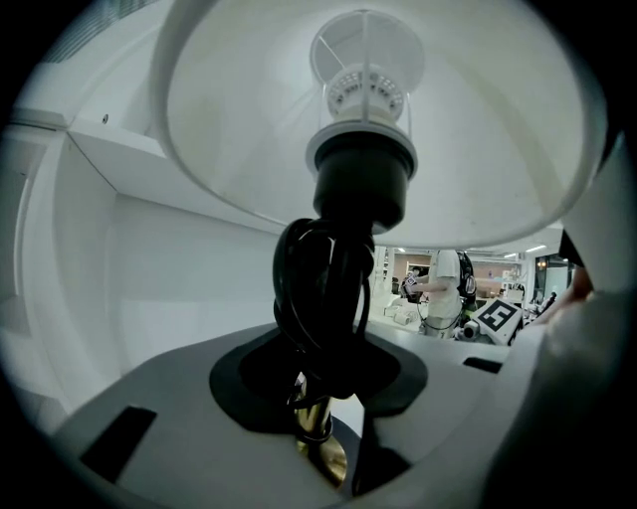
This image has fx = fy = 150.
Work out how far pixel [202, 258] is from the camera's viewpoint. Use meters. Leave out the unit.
0.327
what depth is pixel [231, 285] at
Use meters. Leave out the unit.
0.388
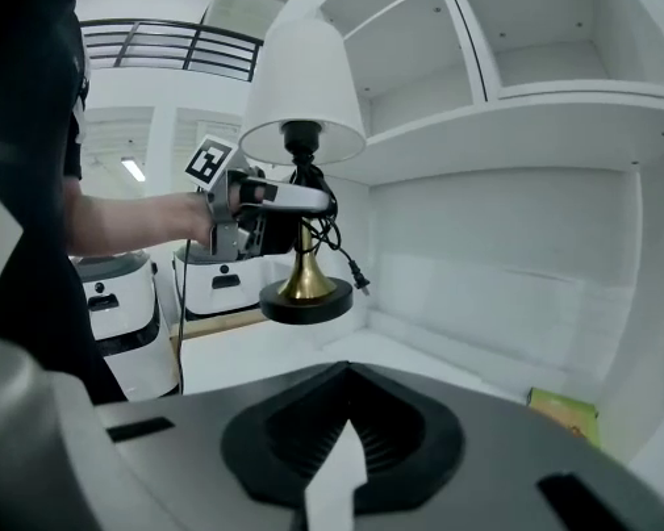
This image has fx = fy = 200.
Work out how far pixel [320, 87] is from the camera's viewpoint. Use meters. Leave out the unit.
0.174
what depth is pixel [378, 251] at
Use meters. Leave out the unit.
0.658
